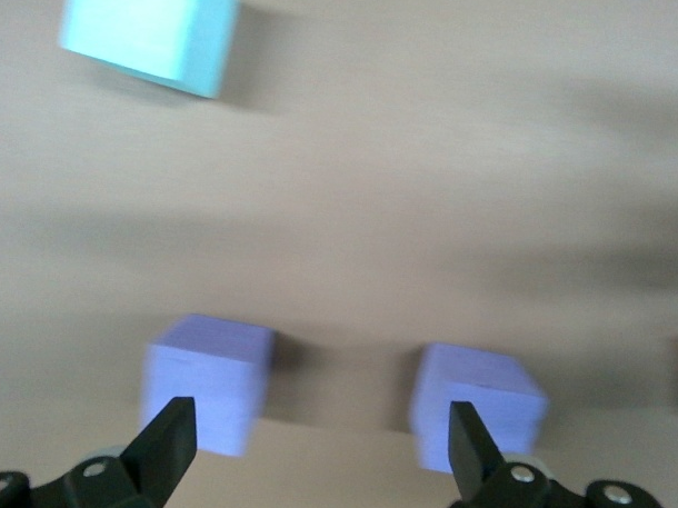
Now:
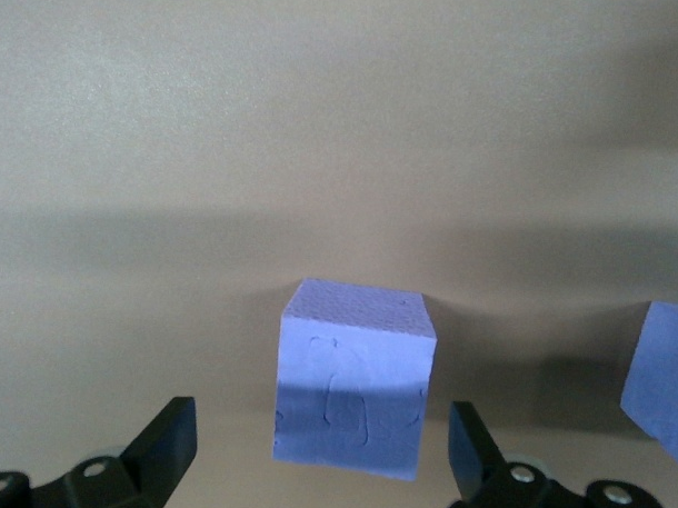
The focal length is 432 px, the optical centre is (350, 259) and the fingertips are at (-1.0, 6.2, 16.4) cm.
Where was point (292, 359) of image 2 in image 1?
[162, 372]
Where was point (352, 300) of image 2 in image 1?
[210, 332]
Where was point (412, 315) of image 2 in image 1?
[245, 345]
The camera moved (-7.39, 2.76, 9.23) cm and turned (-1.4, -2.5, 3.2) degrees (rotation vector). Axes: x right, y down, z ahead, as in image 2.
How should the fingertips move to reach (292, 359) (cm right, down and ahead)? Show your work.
Match in image 1: (162, 372)
Lens distortion: small
Without the rotation = (162, 372) rotated by (1.4, 2.5, -3.2) degrees = (191, 368)
Shift in x = 191 - 292 = -101 px
Pixels from centre = 191 - 350 = -159 px
Depth = (focal length * move right - pixels from centre * move ahead) / shift = (432 * (-7.39) - (-159) * 9.23) / (-101) = (-3192.48 - (-1467.57)) / (-101) = -1724.91 / (-101) = 17.1 cm
Right of the camera = (x - centre x) * depth / focal length = (292 - 350) * 17.1 / 432 = -2.3 cm
Down from the camera = (y - centre y) * depth / focal length = (359 - 259) * 17.1 / 432 = 4.0 cm
Offset = (right, down, depth) - fingertips = (-2.3, 4.0, 17.1) - (-1.0, 6.2, 16.4) = (-1.3, -2.2, 0.7) cm
Between the fingers? no
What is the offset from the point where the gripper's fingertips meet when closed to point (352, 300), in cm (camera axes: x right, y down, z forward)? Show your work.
Match in image 1: (210, 332)
Lens distortion: small
Without the rotation = (210, 332) rotated by (1.4, 2.5, -3.2) degrees = (235, 327)
Shift in x = 235 - 352 = -117 px
Pixels from centre = 235 - 350 = -115 px
Depth = (focal length * move right - pixels from centre * move ahead) / shift = (432 * (-7.39) - (-115) * 9.23) / (-117) = (-3192.48 - (-1061.45)) / (-117) = -2131.03 / (-117) = 18.2 cm
Right of the camera = (x - centre x) * depth / focal length = (352 - 350) * 18.2 / 432 = 0.1 cm
Down from the camera = (y - centre y) * depth / focal length = (300 - 259) * 18.2 / 432 = 1.7 cm
Offset = (right, down, depth) - fingertips = (0.1, 1.7, 18.2) - (-1.0, 6.2, 16.4) = (1.1, -4.5, 1.8) cm
Between the fingers? no
